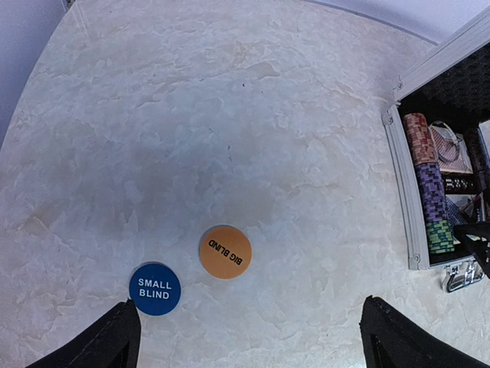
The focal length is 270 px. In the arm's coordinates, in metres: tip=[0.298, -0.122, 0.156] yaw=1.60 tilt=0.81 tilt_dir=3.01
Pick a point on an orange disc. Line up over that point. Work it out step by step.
Orange disc: pixel (225, 251)
Where the gripper would land: (222, 294)
Gap right in the picture: about 0.004 m
Gap up in the picture: about 0.041 m
Picture right, in the arm's axes = (cos(yaw), sin(yaw)) = (cos(1.60), sin(1.60)) = (-0.029, 1.000)
Picture up, in the arm's axes = (-sin(yaw), cos(yaw)) = (-1.000, -0.029)
Move = gap right * picture right + gap up * picture up = 0.004 * (-0.029, 1.000) + 0.041 * (-1.000, -0.029) = (-0.041, 0.003) m
Goal = tip + move = (0.298, -0.122) + (-0.041, 0.003) = (0.257, -0.119) m
Distance to move = sqrt((-0.041)^2 + 0.003^2) = 0.041 m
Lined up already (within 0.02 m)? 0.041 >= 0.02, so no
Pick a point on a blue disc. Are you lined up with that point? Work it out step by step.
Blue disc: pixel (155, 288)
Where the gripper would land: (222, 294)
Gap right in the picture: about -0.062 m
Gap up in the picture: about 0.005 m
Picture right, in the arm's axes = (cos(yaw), sin(yaw)) = (cos(1.60), sin(1.60)) = (-0.029, 1.000)
Picture up, in the arm's axes = (-sin(yaw), cos(yaw)) = (-1.000, -0.029)
Move = gap right * picture right + gap up * picture up = -0.062 * (-0.029, 1.000) + 0.005 * (-1.000, -0.029) = (-0.003, -0.062) m
Goal = tip + move = (0.298, -0.122) + (-0.003, -0.062) = (0.295, -0.184) m
Distance to move = sqrt((-0.003)^2 + (-0.062)^2) = 0.062 m
Lined up (within 0.02 m)? 0.062 >= 0.02, so no
